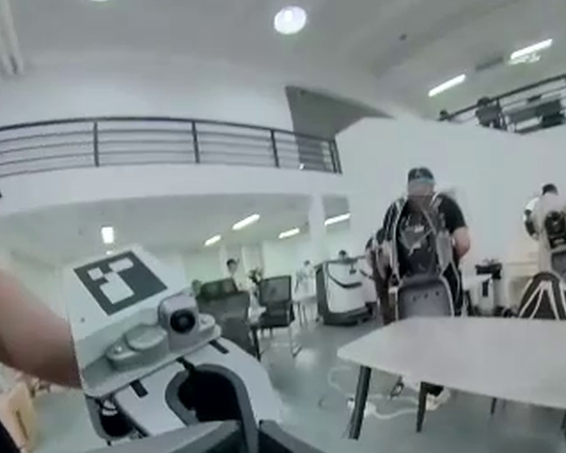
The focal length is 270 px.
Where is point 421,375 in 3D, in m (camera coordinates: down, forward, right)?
(0.396, 0.637, 0.402)

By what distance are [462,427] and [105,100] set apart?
5.637 metres

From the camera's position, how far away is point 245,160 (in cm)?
490.8

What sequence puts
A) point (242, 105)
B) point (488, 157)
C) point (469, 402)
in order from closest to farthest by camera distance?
point (469, 402) → point (488, 157) → point (242, 105)

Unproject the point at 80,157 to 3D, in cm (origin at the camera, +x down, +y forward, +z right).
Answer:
(-115.1, 334.3, -286.7)

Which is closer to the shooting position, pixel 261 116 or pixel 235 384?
pixel 235 384

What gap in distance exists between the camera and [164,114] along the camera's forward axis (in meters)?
4.215

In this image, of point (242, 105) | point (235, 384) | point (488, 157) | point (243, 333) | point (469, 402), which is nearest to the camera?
point (235, 384)

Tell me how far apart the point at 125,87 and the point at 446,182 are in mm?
5286

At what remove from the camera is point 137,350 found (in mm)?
150

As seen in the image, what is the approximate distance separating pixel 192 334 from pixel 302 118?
6.655 meters

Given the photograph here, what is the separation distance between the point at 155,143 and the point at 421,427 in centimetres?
473.2

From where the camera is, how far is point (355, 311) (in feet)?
14.175

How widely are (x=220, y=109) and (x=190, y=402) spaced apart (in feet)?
17.547

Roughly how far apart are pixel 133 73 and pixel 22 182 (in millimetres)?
2511

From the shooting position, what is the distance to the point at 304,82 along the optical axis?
20.040 ft

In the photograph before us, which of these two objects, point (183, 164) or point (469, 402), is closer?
point (469, 402)

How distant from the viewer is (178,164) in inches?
162.47

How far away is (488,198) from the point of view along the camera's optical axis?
3532 mm

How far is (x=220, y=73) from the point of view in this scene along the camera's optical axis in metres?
5.007

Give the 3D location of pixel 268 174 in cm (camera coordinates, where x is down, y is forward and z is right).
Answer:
(-93.5, 494.2, -24.9)

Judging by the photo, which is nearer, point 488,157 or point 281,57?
point 488,157

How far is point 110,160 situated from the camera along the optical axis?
3586 mm
